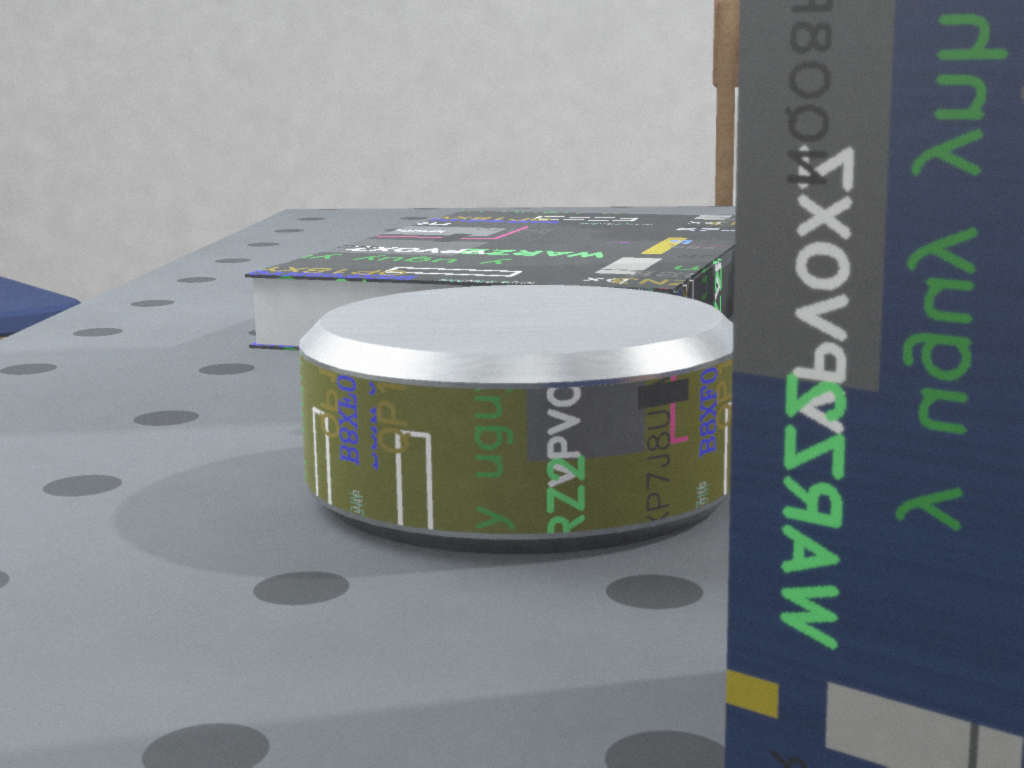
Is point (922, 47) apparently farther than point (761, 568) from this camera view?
No

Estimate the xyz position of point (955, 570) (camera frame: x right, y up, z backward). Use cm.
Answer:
(4.1, -1.7, -13.3)

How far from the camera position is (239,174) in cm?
397.9

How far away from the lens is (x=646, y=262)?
17.35 inches

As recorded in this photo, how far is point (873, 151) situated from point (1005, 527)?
3.6 cm

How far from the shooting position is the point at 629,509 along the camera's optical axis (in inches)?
9.69

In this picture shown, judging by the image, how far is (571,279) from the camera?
0.41m

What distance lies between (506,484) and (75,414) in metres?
0.15

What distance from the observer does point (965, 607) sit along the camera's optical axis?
133 millimetres

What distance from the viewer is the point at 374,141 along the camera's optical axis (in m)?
3.92

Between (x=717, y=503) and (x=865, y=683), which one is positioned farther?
(x=717, y=503)

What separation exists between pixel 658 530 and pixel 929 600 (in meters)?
0.12

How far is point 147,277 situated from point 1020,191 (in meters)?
0.50

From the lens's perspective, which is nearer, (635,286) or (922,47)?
(922,47)

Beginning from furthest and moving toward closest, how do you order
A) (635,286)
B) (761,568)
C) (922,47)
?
1. (635,286)
2. (761,568)
3. (922,47)

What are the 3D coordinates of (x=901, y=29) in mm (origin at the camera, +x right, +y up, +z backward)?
(34, 31, -127)

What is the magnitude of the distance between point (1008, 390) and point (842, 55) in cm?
3.4

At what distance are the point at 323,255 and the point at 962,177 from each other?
0.36 m

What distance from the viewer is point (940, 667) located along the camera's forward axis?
0.14 m

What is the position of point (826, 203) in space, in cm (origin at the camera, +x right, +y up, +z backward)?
(2.9, 1.7, -13.5)

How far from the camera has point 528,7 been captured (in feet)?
12.45

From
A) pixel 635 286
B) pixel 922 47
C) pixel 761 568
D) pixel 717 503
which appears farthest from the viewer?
pixel 635 286

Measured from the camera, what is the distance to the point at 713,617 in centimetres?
21.9
